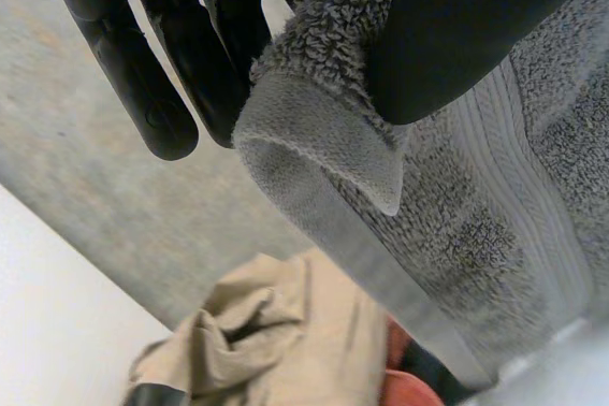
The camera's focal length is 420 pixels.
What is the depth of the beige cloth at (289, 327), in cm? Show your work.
Physical span ≈ 21.1 cm
Edge pixels: (179, 327), (386, 327)
Span in the image = 386 − 179 = 207 px
Distance = focal length × physical span / span in the image = 420 × 21.1 / 207 = 42.8 cm
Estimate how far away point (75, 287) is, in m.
0.658
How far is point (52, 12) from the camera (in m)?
0.667
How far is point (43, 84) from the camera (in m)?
0.673
